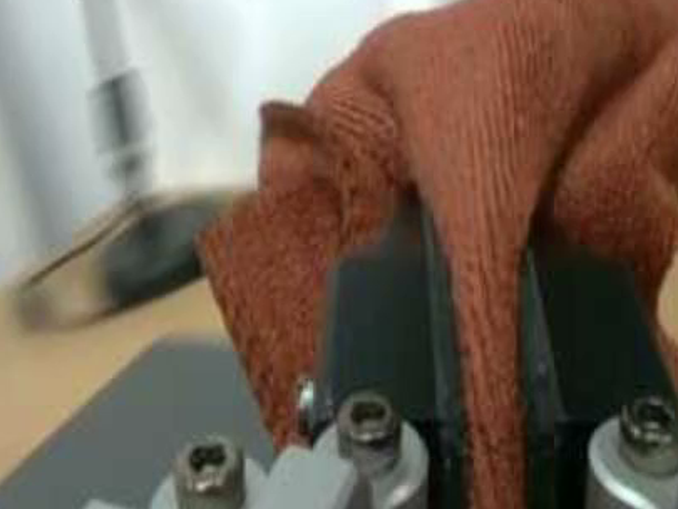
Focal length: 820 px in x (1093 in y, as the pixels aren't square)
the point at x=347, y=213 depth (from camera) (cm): 14.4
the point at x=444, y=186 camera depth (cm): 12.3
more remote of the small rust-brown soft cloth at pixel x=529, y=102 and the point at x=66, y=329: point at x=66, y=329
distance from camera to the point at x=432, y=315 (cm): 10.8
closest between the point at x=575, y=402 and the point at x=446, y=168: point at x=575, y=402
